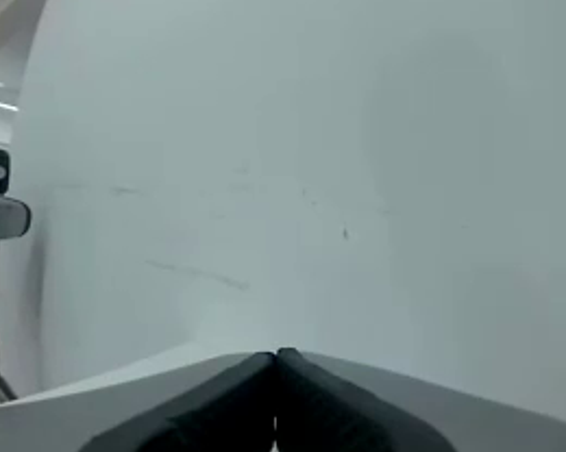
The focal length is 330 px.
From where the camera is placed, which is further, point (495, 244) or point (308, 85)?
point (308, 85)

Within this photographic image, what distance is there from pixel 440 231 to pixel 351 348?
0.227 meters

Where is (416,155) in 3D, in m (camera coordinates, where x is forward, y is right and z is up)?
(0.466, 0.202, 0.103)

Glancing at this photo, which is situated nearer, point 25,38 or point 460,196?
point 460,196

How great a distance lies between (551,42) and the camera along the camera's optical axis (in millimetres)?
365

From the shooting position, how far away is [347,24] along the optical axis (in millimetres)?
515

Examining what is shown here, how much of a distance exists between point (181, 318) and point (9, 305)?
1.124m

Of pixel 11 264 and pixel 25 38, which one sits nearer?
pixel 11 264

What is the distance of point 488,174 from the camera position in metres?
0.419

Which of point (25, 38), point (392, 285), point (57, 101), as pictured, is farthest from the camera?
point (25, 38)

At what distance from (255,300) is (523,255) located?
43.4 cm

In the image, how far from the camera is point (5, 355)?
1253 mm

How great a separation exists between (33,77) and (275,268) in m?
1.480

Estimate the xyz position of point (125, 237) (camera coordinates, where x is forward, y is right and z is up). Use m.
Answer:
(0.779, -0.394, -0.037)

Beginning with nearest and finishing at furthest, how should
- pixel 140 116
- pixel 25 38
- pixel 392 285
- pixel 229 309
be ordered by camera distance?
pixel 392 285, pixel 229 309, pixel 140 116, pixel 25 38

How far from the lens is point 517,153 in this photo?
401 millimetres

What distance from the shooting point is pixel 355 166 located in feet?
1.674

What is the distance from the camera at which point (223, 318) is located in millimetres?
629

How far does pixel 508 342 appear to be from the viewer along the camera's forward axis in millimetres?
405

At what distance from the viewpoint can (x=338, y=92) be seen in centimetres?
52.4

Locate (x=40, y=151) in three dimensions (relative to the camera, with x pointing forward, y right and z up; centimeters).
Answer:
(107.2, -94.2, 26.9)

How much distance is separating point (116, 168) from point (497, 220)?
2.798 ft

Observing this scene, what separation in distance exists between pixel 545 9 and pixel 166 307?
904 millimetres
